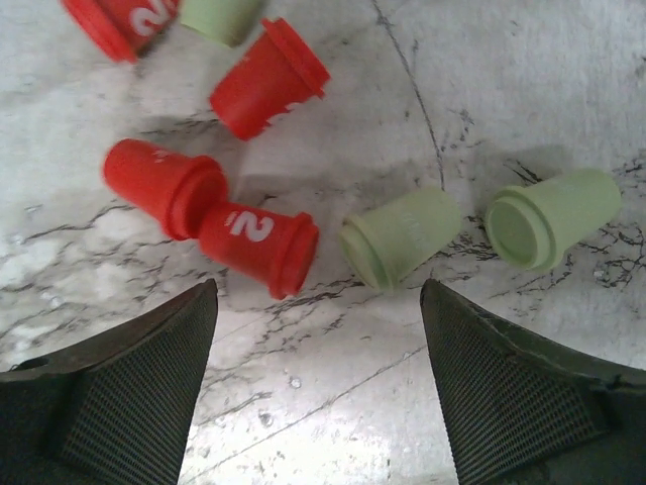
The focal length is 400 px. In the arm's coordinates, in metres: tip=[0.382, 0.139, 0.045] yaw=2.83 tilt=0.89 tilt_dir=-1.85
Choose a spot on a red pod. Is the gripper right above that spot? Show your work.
Red pod: at (279, 73)
Where the gripper would land: (315, 285)
Offset right in the image ≈ -0.012 m
Offset up in the image ≈ 0.081 m
Image right, in the arm's axes = (cos(yaw), sin(yaw)) = (cos(2.83), sin(2.83)) = (-0.952, 0.307)
Image up, in the arm's axes = (-sin(yaw), cos(yaw)) = (-0.307, -0.952)
Move = offset right × image right + offset up × image up = -0.012 × (-0.952, 0.307) + 0.081 × (-0.307, -0.952) = (-0.013, -0.081) m
Target = tip + move = (0.382, 0.139) + (-0.013, -0.081) = (0.369, 0.058) m
Length of the move = √((-0.013)² + (-0.081)²) = 0.082 m
Lined up (within 0.02 m)? 0.082 ≥ 0.02, so no
